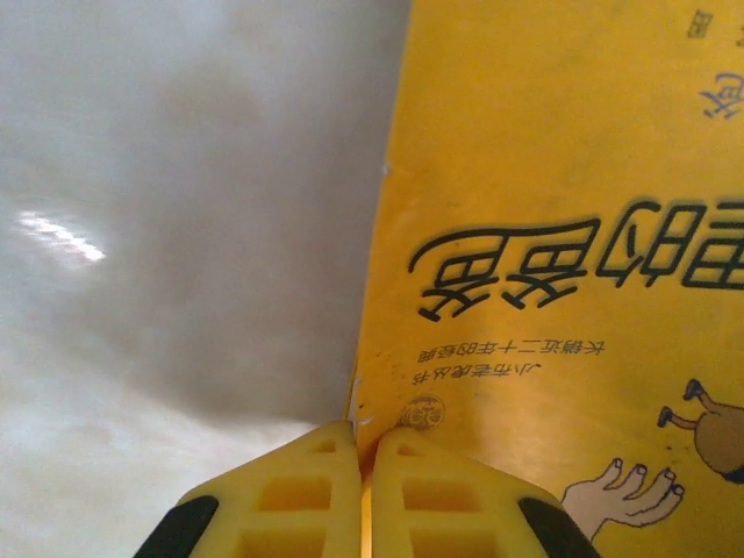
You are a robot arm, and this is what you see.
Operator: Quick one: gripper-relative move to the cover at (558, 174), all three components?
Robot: Right 3.2 cm, up 5.4 cm, forward 1.0 cm.
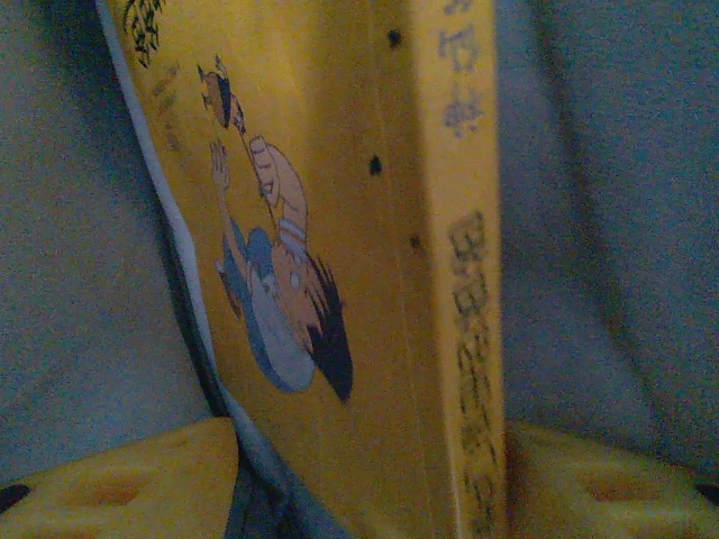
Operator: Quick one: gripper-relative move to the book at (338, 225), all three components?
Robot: Left 0.4 cm, up 5.0 cm, back 0.5 cm.
